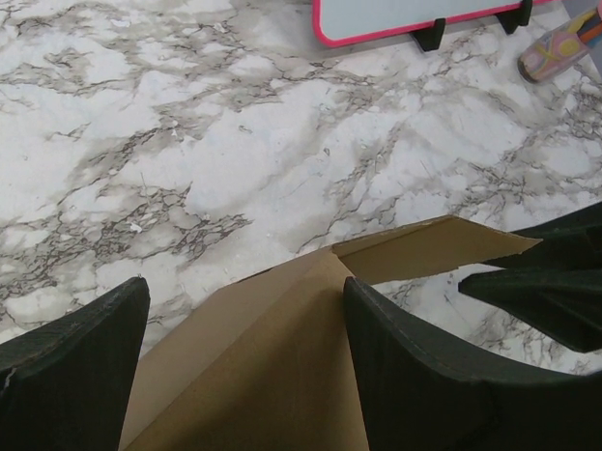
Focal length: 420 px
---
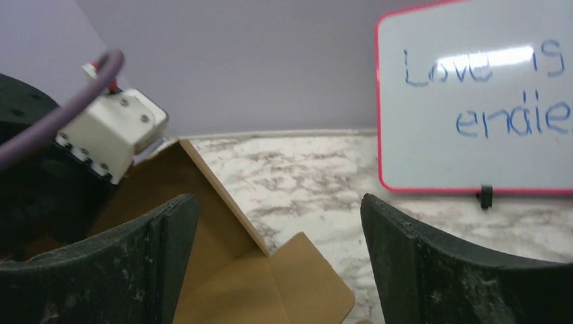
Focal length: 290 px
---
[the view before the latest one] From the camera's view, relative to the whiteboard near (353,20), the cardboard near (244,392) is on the left.
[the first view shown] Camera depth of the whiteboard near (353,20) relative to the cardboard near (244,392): farther.
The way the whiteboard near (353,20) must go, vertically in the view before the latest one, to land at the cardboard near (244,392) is down.
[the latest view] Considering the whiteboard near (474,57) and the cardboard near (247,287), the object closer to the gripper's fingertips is the cardboard.
